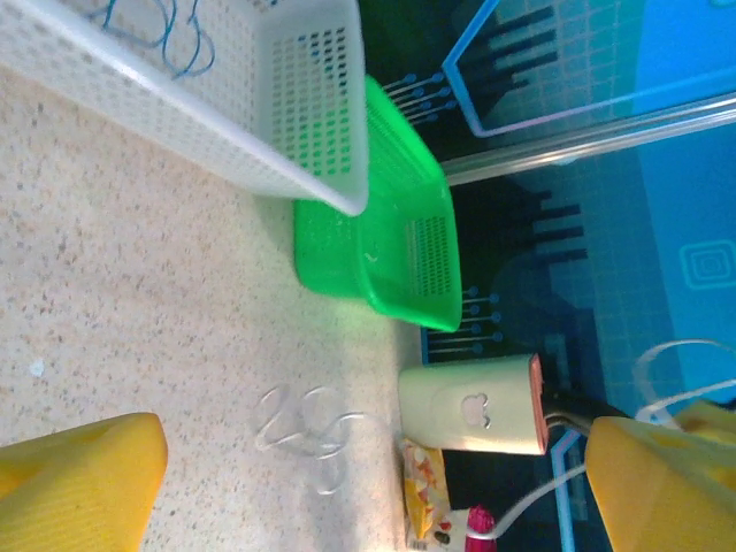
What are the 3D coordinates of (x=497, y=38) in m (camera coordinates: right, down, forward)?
(0.179, -0.328, 0.615)

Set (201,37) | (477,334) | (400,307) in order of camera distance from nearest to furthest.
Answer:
(201,37) < (400,307) < (477,334)

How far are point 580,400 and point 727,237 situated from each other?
0.360 metres

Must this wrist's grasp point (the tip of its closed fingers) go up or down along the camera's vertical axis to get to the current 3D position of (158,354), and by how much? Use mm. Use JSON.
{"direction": "down", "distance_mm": 22}

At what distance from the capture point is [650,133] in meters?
0.775

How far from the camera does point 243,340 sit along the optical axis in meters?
0.396

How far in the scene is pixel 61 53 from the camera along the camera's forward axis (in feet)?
0.696

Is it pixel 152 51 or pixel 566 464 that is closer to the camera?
pixel 152 51

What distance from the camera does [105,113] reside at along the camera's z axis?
284 millimetres

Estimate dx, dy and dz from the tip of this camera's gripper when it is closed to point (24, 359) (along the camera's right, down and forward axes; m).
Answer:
(-0.186, 0.011, 0.145)

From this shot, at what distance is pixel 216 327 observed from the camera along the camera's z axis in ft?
1.208

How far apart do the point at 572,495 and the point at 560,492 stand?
0.057ft

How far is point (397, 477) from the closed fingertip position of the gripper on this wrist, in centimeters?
61.5

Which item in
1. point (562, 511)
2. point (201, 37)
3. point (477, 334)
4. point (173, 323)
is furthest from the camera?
point (477, 334)

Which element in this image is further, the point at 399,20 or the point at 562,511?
the point at 562,511

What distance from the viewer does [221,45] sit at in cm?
41.0

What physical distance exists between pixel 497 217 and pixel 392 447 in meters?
0.487

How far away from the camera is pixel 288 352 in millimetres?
452

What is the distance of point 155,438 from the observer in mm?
91

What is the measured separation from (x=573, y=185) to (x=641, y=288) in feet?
0.725

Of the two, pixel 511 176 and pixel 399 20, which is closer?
pixel 399 20

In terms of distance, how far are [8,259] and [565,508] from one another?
31.38 inches

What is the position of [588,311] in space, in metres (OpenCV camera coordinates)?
(0.382, 0.062, 0.773)

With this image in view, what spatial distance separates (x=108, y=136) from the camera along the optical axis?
11.91 inches

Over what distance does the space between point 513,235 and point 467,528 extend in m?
0.515

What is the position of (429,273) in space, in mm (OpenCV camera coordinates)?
(103, -4, 752)

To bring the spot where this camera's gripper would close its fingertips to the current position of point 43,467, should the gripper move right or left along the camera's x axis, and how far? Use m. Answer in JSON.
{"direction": "left", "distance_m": 0.052}
